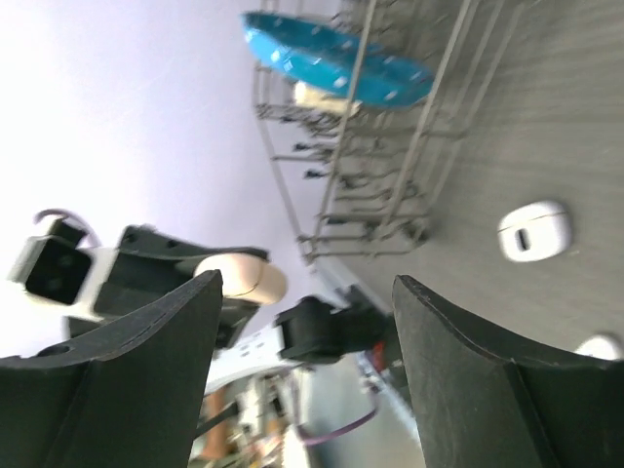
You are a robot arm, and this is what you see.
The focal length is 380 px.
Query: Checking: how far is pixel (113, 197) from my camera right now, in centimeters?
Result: 69.5 centimeters, roughly.
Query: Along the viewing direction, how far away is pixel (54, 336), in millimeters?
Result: About 734 millimeters.
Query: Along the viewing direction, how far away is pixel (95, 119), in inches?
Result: Close to 25.6 inches.
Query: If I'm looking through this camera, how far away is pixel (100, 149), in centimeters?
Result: Roughly 66.6 centimeters.
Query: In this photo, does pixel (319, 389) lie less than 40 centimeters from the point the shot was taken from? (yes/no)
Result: No
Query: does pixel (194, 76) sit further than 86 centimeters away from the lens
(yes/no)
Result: No
